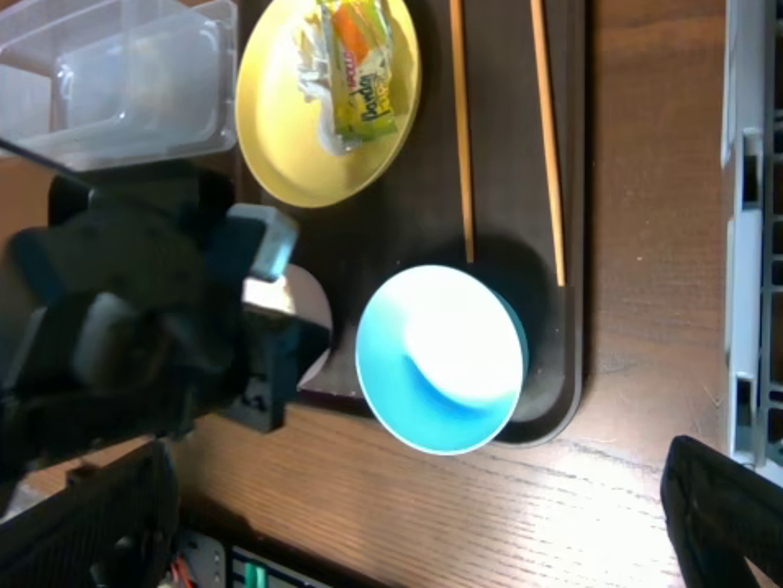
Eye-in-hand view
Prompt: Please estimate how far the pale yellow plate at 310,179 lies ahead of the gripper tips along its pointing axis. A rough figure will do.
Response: approx. 367 millimetres

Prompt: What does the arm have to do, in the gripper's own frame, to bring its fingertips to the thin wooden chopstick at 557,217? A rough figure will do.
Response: right by 91 millimetres; down by 25 millimetres; forward by 251 millimetres

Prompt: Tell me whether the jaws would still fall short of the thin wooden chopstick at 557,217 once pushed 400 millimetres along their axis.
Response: no

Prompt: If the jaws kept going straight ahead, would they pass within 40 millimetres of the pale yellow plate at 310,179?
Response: no

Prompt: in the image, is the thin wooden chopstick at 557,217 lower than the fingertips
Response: no

